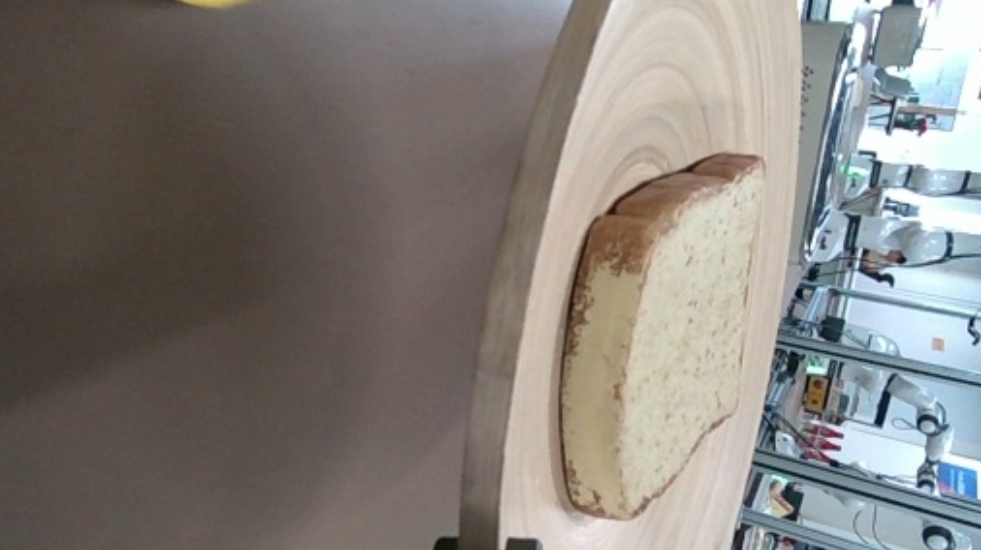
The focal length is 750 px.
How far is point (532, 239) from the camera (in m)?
0.130
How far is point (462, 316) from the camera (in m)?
0.498
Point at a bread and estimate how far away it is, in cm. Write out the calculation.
Position in the image: (662, 289)
Opposite edges: (634, 515), (674, 174)
Apparent size = √((674 - 634)² + (515 - 174)²) = 343 px
True size ≈ 10.1 cm
Distance from the camera = focal length × true size / apparent size = 750 × 10.1 / 343 = 22.1 cm
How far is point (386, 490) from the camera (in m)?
0.458
